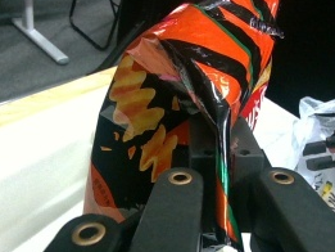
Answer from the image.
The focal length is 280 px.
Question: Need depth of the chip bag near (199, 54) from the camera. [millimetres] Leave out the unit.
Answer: 90

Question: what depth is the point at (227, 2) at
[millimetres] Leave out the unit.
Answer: 106

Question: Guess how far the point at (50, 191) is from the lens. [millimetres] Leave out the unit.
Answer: 316

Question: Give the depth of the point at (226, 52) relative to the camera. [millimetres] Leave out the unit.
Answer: 93

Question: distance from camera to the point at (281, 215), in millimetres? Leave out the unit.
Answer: 59

